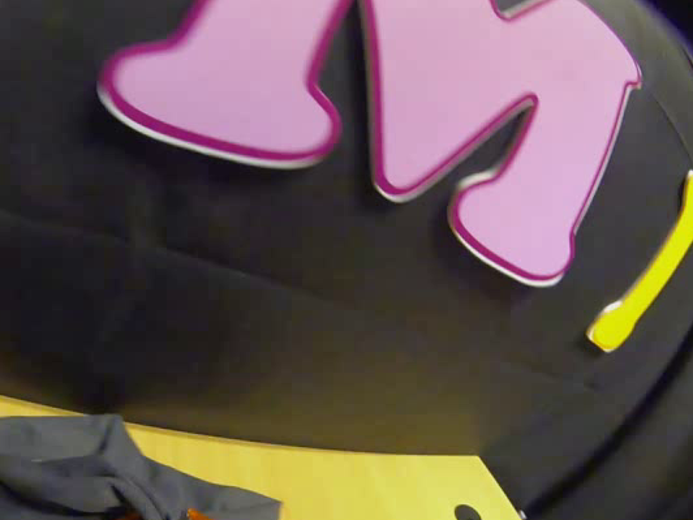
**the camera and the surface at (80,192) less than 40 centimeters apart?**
Yes

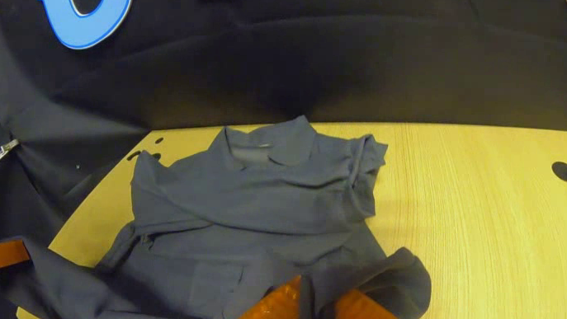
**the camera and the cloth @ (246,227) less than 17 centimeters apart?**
No

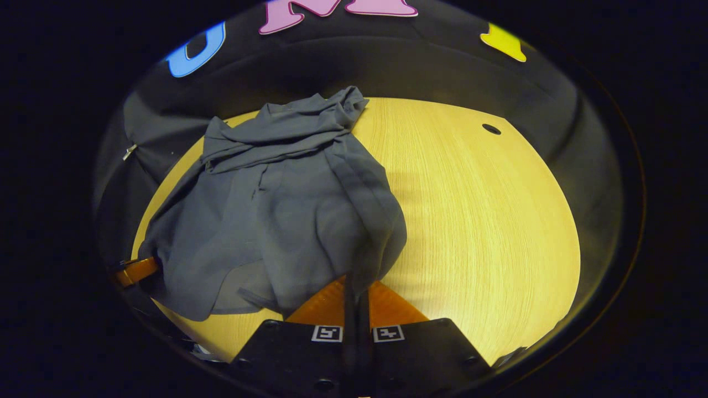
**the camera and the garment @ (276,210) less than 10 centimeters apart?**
No

